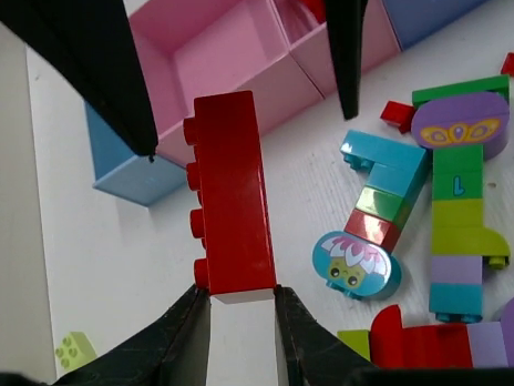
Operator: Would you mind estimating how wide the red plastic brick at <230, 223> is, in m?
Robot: 0.020m
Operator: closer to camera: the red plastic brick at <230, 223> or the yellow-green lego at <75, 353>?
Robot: the red plastic brick
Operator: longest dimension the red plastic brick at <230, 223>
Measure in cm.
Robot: 6.3cm
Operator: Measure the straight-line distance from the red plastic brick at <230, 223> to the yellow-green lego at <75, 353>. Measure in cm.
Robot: 40.6cm
